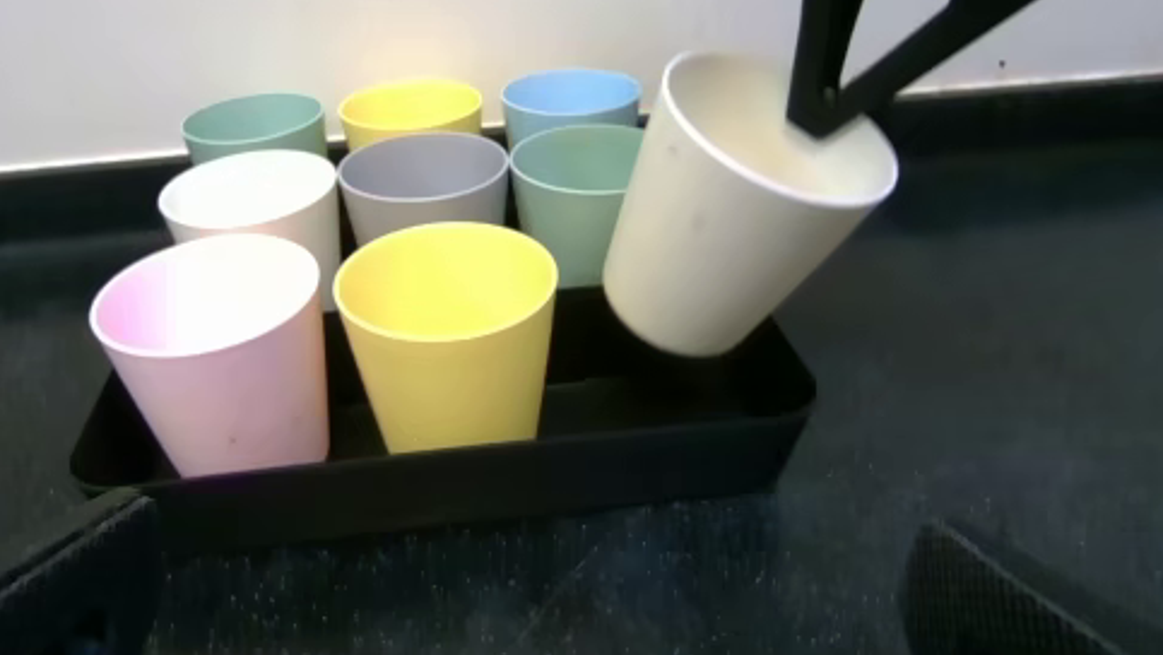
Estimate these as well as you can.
> To widen the gap between the yellow cup @ <446, 285> and the white cup @ <752, 193> by moving only the yellow cup @ <446, 285>, should it be shoved left or right in the image? Format: JSON
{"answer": "left"}
> If this photo were flipped horizontally, left to right, would the white cup @ <752, 193> be on the right or left side of the yellow cup @ <446, 285>? Format: JSON
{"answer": "left"}
